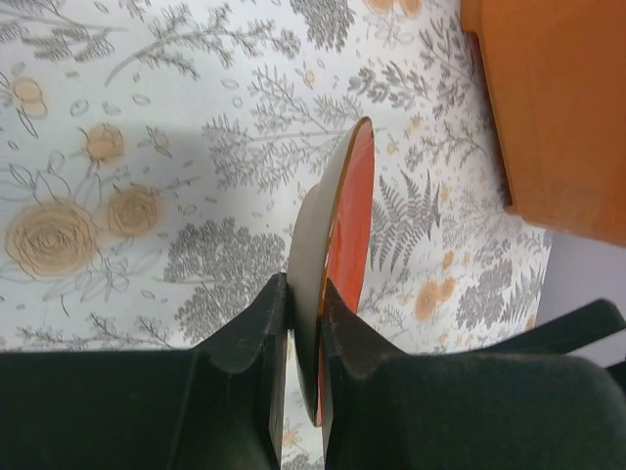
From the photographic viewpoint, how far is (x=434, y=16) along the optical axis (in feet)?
1.123

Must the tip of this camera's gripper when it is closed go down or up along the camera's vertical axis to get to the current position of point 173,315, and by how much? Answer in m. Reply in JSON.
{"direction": "down", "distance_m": 0.031}

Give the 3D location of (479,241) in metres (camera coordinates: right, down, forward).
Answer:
(0.223, 0.003, 0.488)

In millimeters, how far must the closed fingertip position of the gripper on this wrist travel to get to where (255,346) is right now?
69

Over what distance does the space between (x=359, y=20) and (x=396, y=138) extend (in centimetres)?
10.2

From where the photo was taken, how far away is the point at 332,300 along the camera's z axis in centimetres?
11.5

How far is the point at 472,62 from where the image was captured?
0.395m

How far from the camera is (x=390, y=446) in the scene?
3.7 cm

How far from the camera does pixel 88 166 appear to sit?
7.77 inches

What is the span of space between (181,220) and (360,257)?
0.114 m

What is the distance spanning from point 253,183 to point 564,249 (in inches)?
25.72

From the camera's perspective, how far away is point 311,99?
27.7 cm

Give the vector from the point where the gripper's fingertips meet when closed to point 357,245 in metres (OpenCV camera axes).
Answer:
(0.026, -0.015, 0.034)

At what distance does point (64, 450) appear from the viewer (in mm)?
29

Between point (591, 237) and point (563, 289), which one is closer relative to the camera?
point (591, 237)

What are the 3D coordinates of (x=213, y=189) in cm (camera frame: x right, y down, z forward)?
(-5.8, -3.1, 24.4)

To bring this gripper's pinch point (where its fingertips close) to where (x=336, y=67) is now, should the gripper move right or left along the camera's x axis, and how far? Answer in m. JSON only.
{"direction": "right", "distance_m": 0.025}

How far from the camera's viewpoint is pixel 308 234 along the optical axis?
113 mm

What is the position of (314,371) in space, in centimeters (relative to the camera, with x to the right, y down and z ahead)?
(0.3, 3.7, 10.8)

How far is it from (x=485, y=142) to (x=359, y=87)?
0.219 m

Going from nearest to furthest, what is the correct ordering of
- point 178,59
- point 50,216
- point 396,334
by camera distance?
point 50,216, point 178,59, point 396,334

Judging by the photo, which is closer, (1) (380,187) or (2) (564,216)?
(1) (380,187)

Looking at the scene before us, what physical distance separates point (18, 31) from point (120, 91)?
46 mm

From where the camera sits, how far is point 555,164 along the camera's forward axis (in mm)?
397

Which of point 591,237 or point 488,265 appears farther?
point 488,265

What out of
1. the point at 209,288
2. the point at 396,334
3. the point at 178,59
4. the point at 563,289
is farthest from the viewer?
the point at 563,289

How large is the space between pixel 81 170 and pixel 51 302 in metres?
0.071
